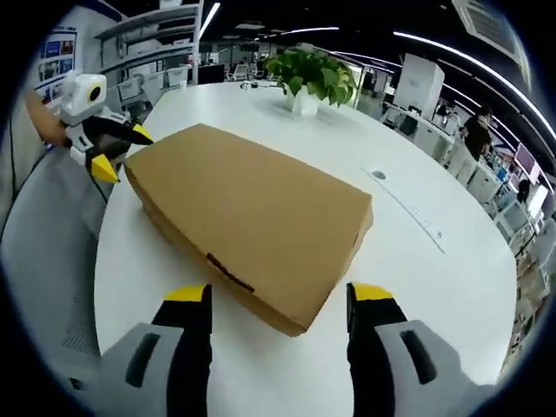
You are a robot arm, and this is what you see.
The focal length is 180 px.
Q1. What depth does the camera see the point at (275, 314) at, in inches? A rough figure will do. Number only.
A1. 4

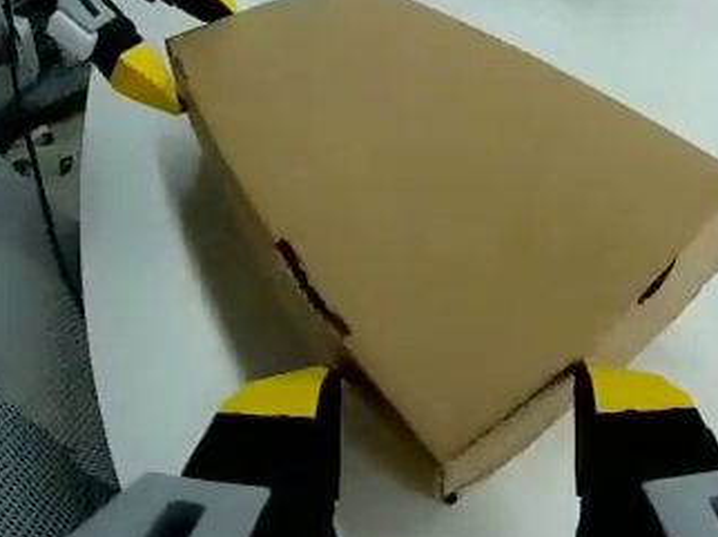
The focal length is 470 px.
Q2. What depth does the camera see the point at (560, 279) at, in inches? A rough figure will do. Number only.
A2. 5

